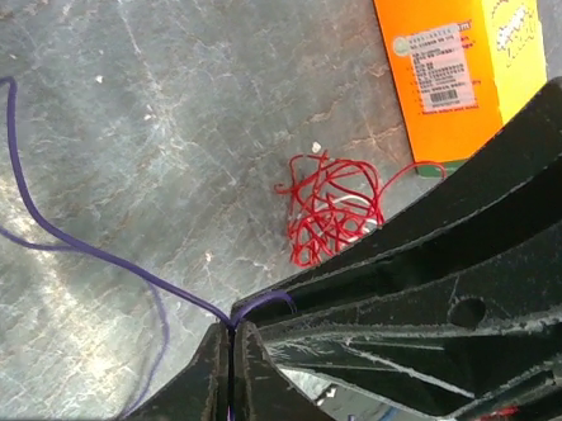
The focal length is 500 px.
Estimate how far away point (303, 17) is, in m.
0.273
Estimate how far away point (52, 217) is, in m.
0.198
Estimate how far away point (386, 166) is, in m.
0.339
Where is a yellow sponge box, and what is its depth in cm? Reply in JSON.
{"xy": [463, 46], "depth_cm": 28.4}
